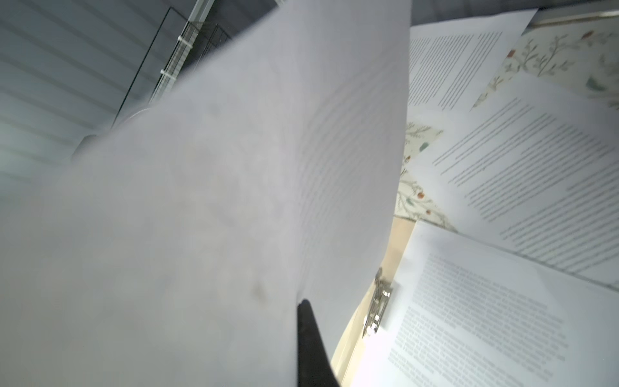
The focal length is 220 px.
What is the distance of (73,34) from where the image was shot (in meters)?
0.460

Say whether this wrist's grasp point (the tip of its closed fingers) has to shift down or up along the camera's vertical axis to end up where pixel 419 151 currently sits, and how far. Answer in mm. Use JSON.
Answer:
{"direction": "up", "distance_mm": 116}

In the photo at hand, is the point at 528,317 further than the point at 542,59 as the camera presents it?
No

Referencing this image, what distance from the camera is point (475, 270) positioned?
29.2 cm

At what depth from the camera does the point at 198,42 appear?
568 mm

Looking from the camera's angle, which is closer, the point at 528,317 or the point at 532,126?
the point at 528,317

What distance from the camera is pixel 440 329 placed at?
29.8 cm

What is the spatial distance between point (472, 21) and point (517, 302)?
45.8cm

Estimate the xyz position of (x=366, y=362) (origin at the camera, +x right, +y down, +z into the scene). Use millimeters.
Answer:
(110, 262, 349)

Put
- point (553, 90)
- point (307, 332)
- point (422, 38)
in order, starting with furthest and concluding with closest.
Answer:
point (422, 38) > point (553, 90) > point (307, 332)

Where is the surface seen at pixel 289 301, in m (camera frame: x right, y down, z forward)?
(-0.003, 0.038, 0.078)

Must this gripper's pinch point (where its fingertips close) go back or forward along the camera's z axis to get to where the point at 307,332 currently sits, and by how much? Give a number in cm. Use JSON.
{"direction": "back", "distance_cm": 2.2}

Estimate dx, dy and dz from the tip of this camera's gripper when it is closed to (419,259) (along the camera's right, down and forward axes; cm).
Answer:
(19.3, 5.4, 24.9)

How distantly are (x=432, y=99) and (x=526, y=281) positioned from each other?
31.1 centimetres

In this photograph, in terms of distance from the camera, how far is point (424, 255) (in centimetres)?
34.0

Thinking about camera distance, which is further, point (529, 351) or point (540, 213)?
point (540, 213)

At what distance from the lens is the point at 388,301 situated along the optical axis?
355 millimetres

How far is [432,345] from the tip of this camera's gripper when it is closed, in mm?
315

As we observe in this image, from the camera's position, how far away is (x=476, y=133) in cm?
34.7

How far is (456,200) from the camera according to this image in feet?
1.105

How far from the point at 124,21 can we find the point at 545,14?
31.52 inches

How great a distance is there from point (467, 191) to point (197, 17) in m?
0.692

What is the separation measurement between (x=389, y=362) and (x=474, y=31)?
56.0cm

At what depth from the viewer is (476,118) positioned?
13.99 inches

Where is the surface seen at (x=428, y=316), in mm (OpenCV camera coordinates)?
(188, 172, 312)

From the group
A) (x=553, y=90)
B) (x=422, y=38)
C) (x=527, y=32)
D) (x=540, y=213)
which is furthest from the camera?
(x=422, y=38)

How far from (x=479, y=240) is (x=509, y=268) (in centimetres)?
4.2
